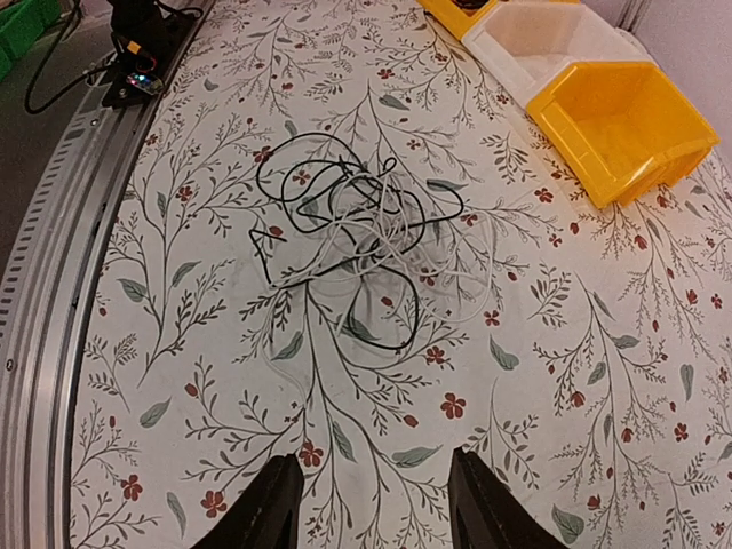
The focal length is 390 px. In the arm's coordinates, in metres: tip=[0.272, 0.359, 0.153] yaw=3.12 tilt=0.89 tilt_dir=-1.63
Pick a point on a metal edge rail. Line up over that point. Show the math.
Metal edge rail: at (52, 271)
Spot straight below the gripper: (363, 458)
Gap right in the image: about -0.277 m
Gap up in the image: about 0.131 m
Image right, in the arm's axes = (cos(yaw), sin(yaw)) = (cos(3.12), sin(3.12)) = (-1.000, 0.022)
Image up, in the arm's axes = (-sin(yaw), cos(yaw)) = (-0.022, -1.000)
Move = gap right * image right + gap up * image up = -0.277 * (-1.000, 0.022) + 0.131 * (-0.022, -1.000) = (0.274, -0.137) m
Target = tip + move = (0.272, 0.359) + (0.274, -0.137) = (0.546, 0.222) m
Length of the move = sqrt(0.274^2 + (-0.137)^2) = 0.306 m
Lined up to begin with (within 0.02 m)? 0.306 >= 0.02, so no
